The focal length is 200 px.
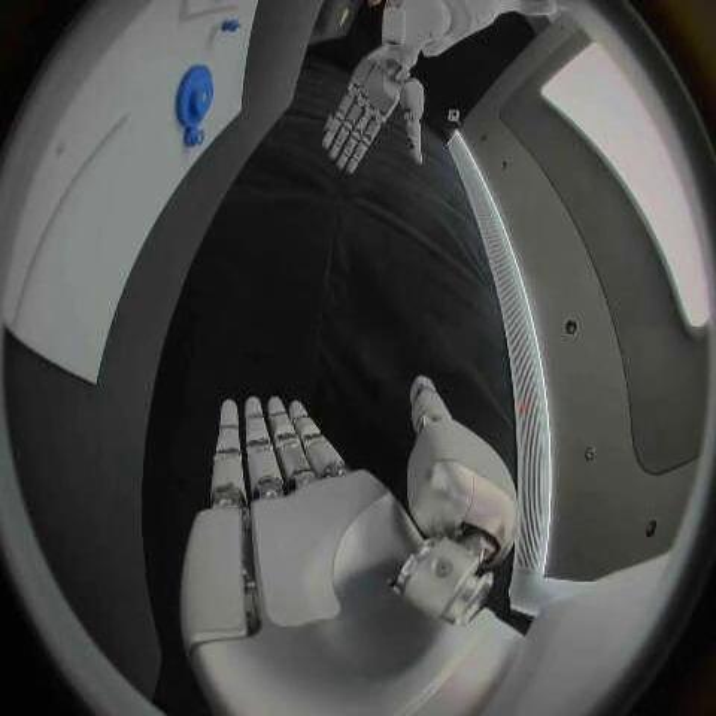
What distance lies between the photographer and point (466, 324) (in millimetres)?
1036

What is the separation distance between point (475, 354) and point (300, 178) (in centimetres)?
116.5

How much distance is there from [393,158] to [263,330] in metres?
1.313

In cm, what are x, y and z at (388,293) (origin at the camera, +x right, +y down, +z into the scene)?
(14.3, -21.7, 82.2)

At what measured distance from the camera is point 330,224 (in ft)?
2.544

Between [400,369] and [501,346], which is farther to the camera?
[501,346]

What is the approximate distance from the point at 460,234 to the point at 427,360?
99.3 cm

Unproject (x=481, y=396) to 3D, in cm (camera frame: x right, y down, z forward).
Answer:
(69.2, 17.0, 96.2)

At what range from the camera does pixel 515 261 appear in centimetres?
124.3

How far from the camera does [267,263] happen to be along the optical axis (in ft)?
2.076

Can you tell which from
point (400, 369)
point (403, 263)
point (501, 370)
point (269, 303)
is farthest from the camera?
point (501, 370)

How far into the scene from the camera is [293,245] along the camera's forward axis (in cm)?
68.6

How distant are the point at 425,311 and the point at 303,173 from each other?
2.589ft

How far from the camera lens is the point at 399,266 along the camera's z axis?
887mm

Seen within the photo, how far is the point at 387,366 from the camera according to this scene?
0.732 m

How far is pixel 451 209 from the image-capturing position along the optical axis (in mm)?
1330

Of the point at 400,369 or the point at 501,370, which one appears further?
the point at 501,370

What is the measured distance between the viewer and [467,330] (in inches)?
40.51

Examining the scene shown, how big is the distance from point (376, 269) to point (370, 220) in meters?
0.236

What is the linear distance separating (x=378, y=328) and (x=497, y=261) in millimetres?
1411

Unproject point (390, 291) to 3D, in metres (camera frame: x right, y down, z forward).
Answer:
(0.151, -0.224, 0.827)

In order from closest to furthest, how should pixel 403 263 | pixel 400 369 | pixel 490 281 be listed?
pixel 400 369
pixel 403 263
pixel 490 281

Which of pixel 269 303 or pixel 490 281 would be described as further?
pixel 490 281
